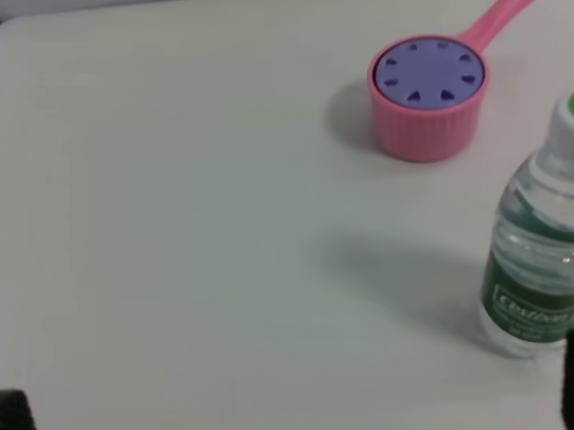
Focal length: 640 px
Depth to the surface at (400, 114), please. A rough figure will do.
46 centimetres
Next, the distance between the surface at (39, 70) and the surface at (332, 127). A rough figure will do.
29 centimetres
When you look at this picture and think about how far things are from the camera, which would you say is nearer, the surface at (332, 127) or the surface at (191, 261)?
the surface at (191, 261)
